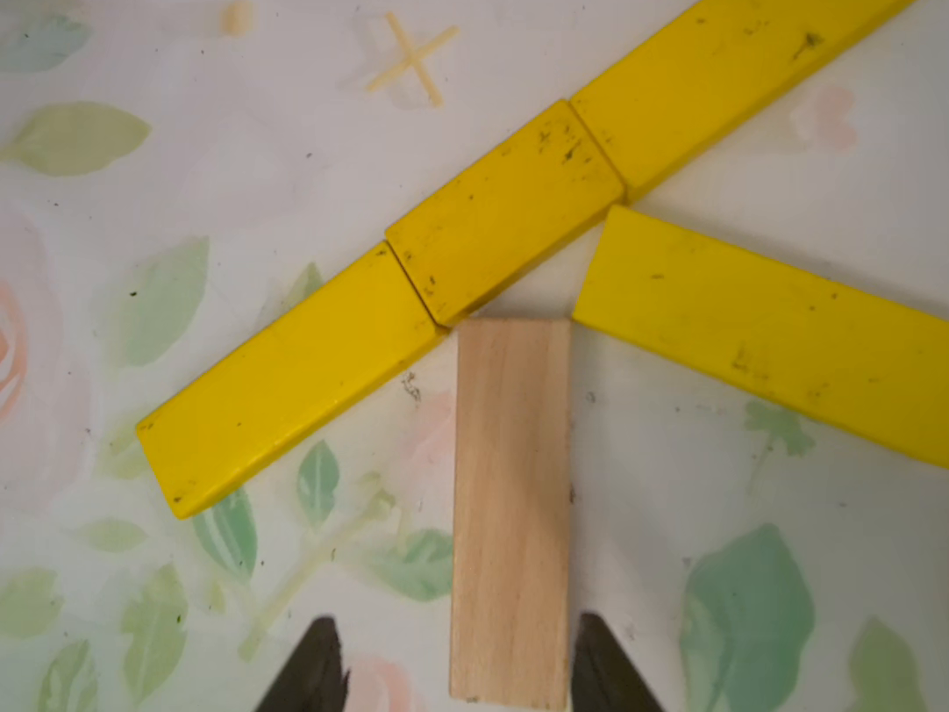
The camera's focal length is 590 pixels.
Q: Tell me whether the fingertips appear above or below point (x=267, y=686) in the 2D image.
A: above
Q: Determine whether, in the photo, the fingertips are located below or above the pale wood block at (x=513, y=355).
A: below
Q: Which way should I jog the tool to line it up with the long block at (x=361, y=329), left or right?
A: left
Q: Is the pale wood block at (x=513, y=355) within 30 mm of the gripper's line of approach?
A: yes
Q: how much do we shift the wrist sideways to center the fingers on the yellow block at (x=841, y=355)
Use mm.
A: 90 mm right
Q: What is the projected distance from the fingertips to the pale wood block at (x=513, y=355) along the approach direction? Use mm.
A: 67 mm
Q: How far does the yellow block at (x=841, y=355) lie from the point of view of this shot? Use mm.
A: 139 mm
